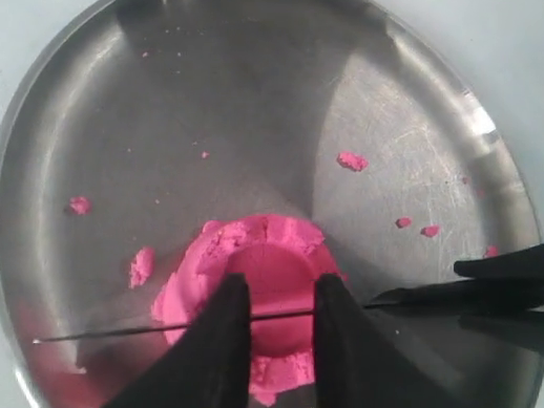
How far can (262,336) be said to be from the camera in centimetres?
18.8

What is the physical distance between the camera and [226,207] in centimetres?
22.3

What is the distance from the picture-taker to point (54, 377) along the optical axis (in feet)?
0.571

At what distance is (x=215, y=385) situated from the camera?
75 mm

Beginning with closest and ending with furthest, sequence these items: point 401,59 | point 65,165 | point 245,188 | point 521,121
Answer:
point 65,165 < point 245,188 < point 401,59 < point 521,121

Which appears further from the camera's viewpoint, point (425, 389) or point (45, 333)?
point (45, 333)

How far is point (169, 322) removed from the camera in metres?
0.193

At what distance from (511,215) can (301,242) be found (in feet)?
0.475

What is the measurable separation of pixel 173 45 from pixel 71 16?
0.144 ft

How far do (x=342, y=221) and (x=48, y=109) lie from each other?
136 millimetres

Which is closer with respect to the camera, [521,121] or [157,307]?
[157,307]

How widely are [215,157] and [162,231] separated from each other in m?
0.042

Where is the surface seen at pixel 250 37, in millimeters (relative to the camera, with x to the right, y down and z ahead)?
(-11, -84, 255)

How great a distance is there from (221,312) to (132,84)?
15.1 centimetres

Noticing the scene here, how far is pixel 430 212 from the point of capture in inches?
10.63

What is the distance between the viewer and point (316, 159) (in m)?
0.251

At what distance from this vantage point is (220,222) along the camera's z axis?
21.6 cm

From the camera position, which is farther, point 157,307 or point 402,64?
point 402,64

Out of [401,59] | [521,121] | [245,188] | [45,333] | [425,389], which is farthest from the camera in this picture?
[521,121]

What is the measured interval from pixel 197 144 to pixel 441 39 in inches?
7.20

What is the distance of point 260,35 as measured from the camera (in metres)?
0.258

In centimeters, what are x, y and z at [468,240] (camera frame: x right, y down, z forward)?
(10.4, 1.9, 27.5)

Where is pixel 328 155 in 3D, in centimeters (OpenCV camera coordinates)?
(2.8, -2.4, 25.4)
